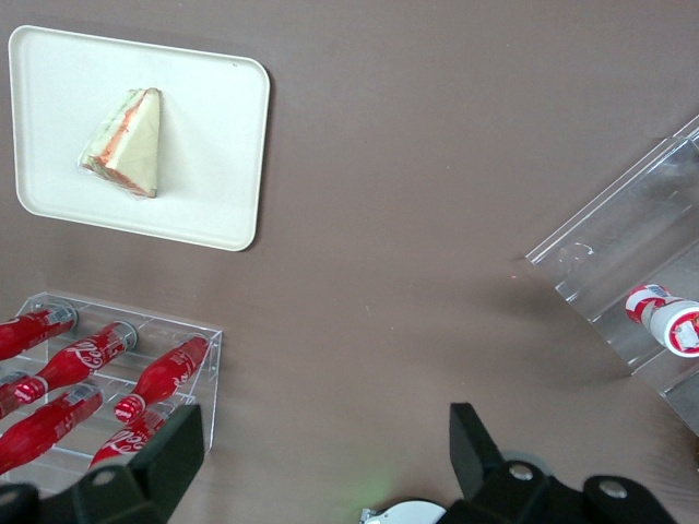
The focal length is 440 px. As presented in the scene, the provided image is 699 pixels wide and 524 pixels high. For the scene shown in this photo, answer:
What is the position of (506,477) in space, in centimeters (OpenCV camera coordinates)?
(3.4, 5.0, 9.9)

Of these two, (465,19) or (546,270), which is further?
(546,270)

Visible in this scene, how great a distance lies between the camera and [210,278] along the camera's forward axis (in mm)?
638

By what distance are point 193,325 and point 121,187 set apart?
8.71 inches

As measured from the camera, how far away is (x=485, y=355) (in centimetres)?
63.1

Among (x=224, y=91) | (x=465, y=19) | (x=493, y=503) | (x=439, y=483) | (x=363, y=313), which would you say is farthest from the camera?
(x=439, y=483)

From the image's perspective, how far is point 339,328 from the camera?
0.640 m

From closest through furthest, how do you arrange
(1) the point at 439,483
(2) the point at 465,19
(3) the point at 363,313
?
(2) the point at 465,19 < (3) the point at 363,313 < (1) the point at 439,483

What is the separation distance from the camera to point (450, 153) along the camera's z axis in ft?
1.863

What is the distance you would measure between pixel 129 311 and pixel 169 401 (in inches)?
5.88

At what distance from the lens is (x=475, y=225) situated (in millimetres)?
588

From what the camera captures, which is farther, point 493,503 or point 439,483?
point 439,483

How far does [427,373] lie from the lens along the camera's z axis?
25.37 inches

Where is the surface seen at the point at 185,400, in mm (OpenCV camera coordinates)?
(-265, 220, 675)

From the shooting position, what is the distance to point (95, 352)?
1.878 ft

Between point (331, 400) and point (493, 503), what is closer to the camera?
point (493, 503)

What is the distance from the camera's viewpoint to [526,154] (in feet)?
1.843

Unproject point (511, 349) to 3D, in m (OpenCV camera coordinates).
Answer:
(0.224, 0.132, 0.626)

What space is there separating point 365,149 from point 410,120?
0.068 metres

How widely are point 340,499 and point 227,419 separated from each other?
0.726ft

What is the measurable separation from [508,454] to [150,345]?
57.4 centimetres

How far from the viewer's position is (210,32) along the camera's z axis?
1.833 ft

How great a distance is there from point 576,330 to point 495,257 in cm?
15.6
